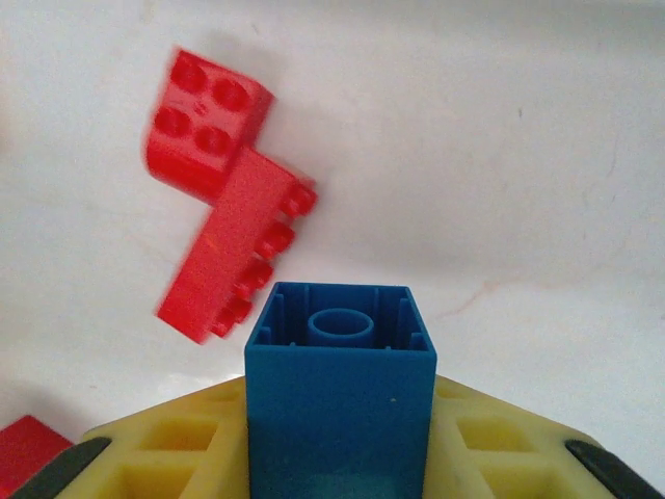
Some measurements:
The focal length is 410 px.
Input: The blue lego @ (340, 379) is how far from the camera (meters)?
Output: About 0.069 m.
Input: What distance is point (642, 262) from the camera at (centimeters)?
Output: About 13.6 cm.
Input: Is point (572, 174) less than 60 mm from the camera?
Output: No.
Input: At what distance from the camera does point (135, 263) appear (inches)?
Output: About 6.6 in.
